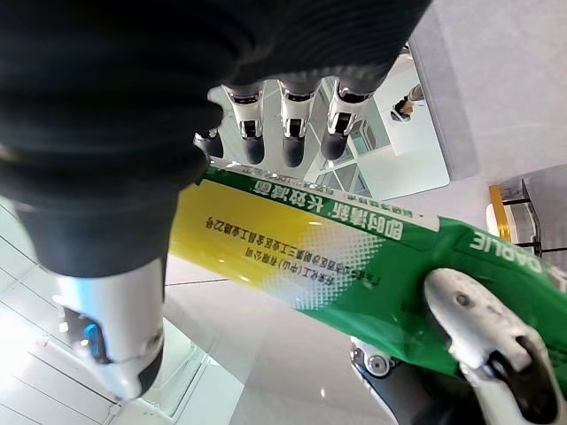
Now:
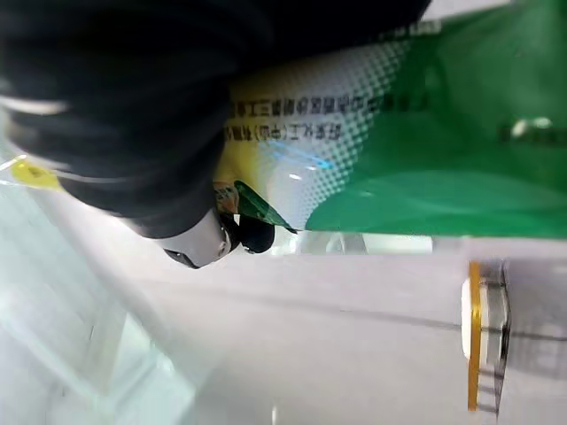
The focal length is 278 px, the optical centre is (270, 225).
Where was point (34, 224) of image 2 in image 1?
hidden
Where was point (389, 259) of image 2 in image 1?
[406, 205]
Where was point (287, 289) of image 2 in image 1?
hidden
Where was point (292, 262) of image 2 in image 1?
hidden
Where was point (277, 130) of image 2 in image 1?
moved
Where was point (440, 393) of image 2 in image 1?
hidden
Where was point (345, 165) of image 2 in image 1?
moved
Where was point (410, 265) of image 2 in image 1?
[429, 205]
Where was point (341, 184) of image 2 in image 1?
moved
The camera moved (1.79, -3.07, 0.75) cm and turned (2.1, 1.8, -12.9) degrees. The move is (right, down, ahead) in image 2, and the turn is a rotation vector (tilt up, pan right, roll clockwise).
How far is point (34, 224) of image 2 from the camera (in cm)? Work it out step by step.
Match in image 1: hidden, so can't triangulate
Estimated depth ≈ 116.3 cm
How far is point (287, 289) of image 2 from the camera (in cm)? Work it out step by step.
Match in image 1: hidden, so can't triangulate
Estimated depth ≈ 80.2 cm
